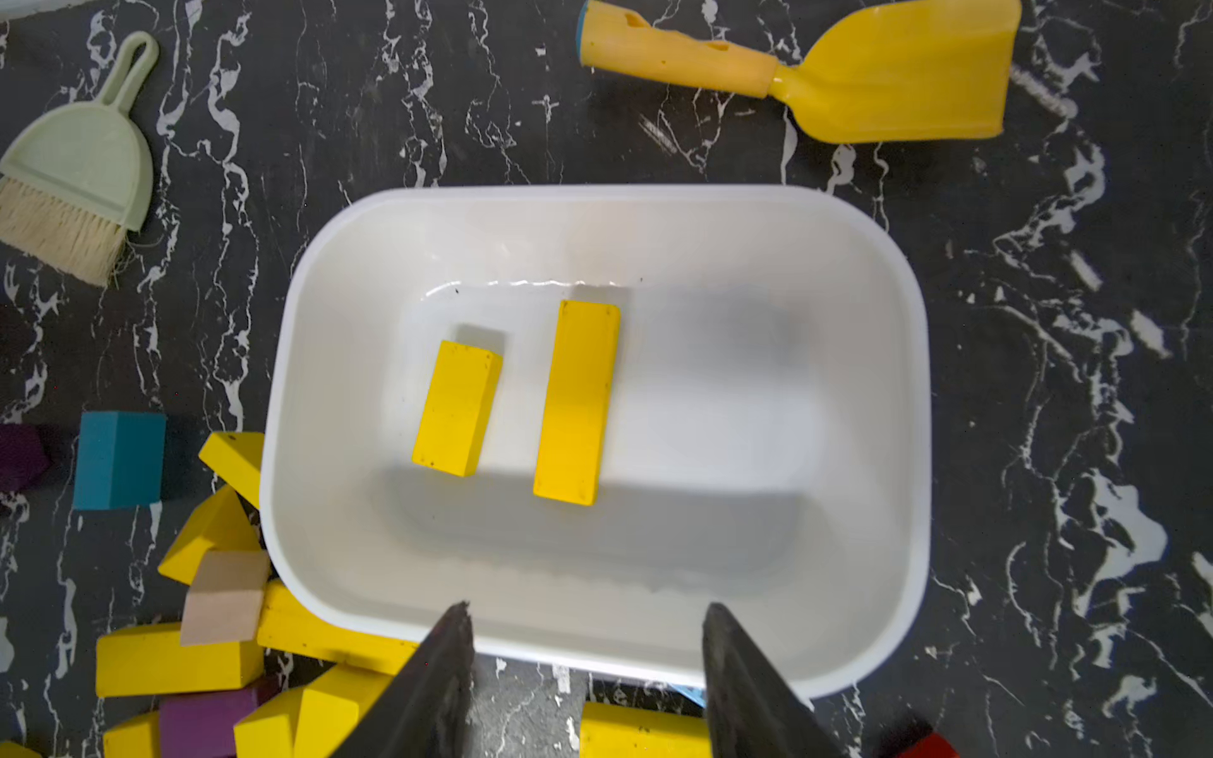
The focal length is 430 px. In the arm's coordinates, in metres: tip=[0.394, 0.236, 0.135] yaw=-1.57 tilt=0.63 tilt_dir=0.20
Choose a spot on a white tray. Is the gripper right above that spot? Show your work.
White tray: pixel (592, 191)
Where the gripper would land: (625, 533)
Gap right in the picture ~ -0.007 m
Gap up in the picture ~ 0.129 m
Picture right, in the arm's axes = (cos(yaw), sin(yaw)) = (cos(-1.57), sin(-1.57)) = (0.001, -1.000)
Picture up, in the arm's axes = (-sin(yaw), cos(yaw)) = (1.000, 0.001)
Move = gap right * picture right + gap up * picture up = -0.007 * (0.001, -1.000) + 0.129 * (1.000, 0.001) = (0.129, 0.007) m
Goal = tip + move = (0.394, 0.236) + (0.129, 0.007) = (0.523, 0.243) m
Length of the move = sqrt(0.129**2 + 0.007**2) = 0.129 m
Lined up (within 0.02 m)? 0.129 >= 0.02, so no
